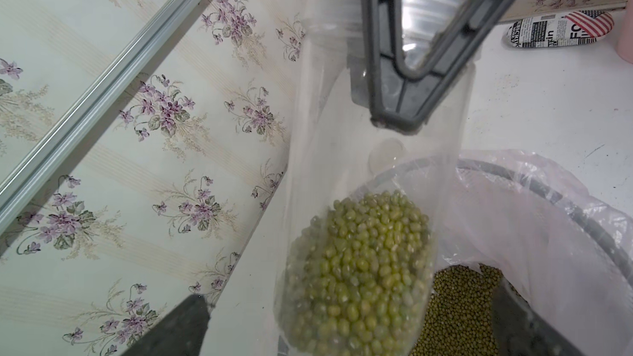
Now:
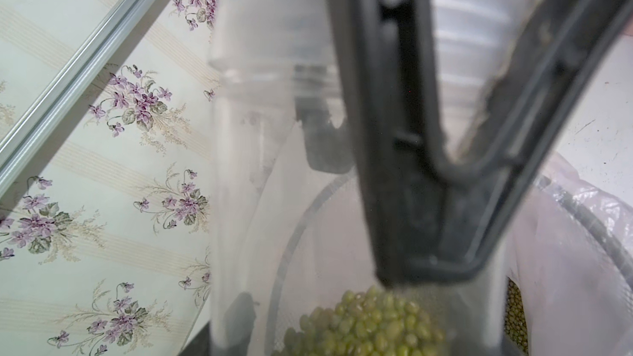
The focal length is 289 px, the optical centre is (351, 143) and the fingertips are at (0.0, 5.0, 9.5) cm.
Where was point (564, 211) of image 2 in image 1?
[575, 225]
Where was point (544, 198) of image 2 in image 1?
[556, 212]
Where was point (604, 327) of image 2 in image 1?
[613, 334]
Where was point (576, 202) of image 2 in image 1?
[586, 216]
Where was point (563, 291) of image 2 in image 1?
[574, 301]
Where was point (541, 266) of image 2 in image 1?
[552, 275]
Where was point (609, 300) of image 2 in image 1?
[618, 309]
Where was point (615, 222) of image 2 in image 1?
[623, 235]
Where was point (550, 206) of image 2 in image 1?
[561, 219]
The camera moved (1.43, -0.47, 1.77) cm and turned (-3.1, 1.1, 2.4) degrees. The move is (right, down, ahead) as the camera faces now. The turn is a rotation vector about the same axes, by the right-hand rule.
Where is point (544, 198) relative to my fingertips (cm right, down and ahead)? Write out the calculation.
In image 1: (556, 212)
Lens distortion: small, but non-square pixels can throw off triangulation
Depth by eye ≈ 16.7 cm
Right of the camera ≈ 11.2 cm
Down from the camera ≈ 3.0 cm
From the fingertips = (right, down, depth) - fingertips = (11.2, 3.0, 16.7) - (0.0, 5.0, 9.5) = (11.2, -2.0, 7.2) cm
Between the fingers? no
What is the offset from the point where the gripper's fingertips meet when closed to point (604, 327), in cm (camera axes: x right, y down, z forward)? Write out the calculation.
In image 1: (613, 334)
Lens distortion: small
Without the rotation = (613, 334) rotated by (3.1, -1.1, -2.4) degrees = (602, 299)
Disparity in y = 299 - 327 = -28 px
Pixels from centre = 299 - 143 = 156 px
Depth = (focal length * move down - pixels from centre * move ahead) / disparity = (289 * (-0.47) - 156 * 1.77) / (-28) = (-135.83 - 276.12) / (-28) = -411.95 / (-28) = 14.7 cm
Right of the camera ≈ 13.0 cm
Down from the camera ≈ 8.8 cm
From the fingertips = (right, down, depth) - fingertips = (13.0, 8.8, 14.7) - (0.0, 5.0, 9.5) = (13.0, 3.8, 5.2) cm
Between the fingers? no
